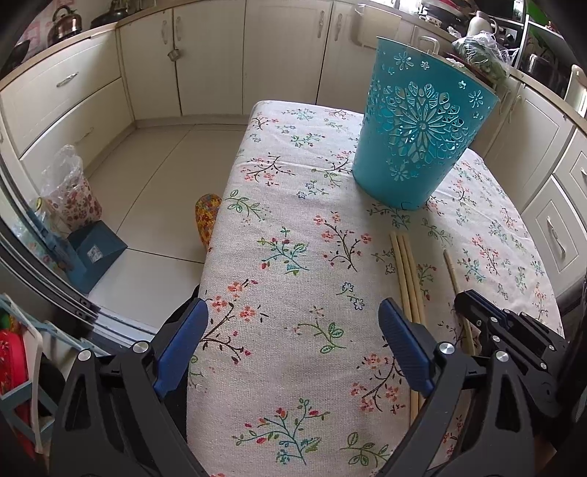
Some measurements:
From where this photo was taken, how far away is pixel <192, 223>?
714 millimeters
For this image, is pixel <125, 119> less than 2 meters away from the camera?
Yes
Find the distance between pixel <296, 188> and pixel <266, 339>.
145 millimeters
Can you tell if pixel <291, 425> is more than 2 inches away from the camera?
Yes
